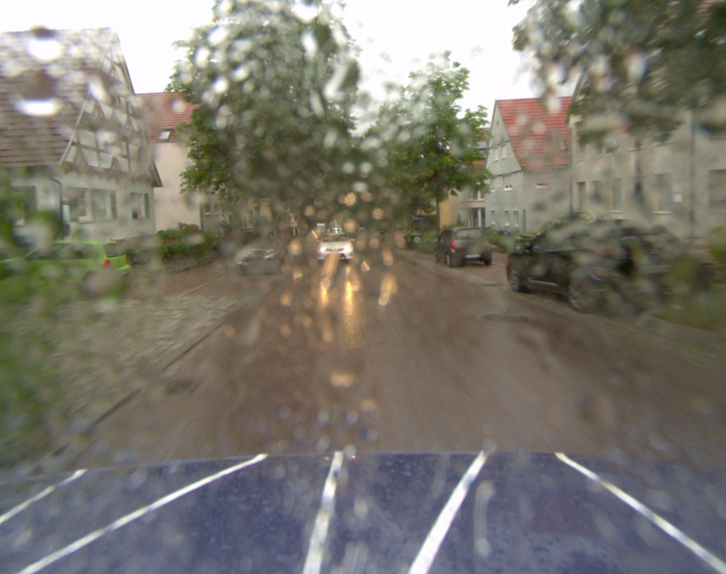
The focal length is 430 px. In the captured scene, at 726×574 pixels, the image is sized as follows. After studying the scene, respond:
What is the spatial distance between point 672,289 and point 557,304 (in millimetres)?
2469

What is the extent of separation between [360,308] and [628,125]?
5.73m

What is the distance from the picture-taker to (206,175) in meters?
20.9

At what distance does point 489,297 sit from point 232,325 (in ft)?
19.1

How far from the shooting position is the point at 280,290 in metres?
12.2

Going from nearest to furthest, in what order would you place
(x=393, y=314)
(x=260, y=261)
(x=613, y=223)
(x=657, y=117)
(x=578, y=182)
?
(x=657, y=117) → (x=393, y=314) → (x=260, y=261) → (x=613, y=223) → (x=578, y=182)

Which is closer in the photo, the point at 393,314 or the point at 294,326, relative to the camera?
the point at 294,326

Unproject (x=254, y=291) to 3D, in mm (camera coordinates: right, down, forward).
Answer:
(-3150, 125, 12263)

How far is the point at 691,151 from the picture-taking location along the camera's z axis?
16.0m

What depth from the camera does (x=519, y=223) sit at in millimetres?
31386

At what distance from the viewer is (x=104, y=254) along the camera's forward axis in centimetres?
1199

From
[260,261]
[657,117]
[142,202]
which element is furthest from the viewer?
[142,202]

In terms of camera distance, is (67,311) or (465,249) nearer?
(67,311)

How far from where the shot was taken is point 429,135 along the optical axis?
19983mm

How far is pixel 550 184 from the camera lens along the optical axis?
96.8ft

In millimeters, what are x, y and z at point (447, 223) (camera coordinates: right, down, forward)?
(10525, -8191, 54587)

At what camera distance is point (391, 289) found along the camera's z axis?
1203 centimetres

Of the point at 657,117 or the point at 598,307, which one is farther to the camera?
the point at 598,307

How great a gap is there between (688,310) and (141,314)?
32.1ft

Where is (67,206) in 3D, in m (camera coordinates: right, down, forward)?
(-10.93, -2.94, 15.02)

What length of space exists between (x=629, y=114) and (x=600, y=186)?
18278mm

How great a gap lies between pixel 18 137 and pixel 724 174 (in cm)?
2601

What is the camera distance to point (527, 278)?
31.7 feet
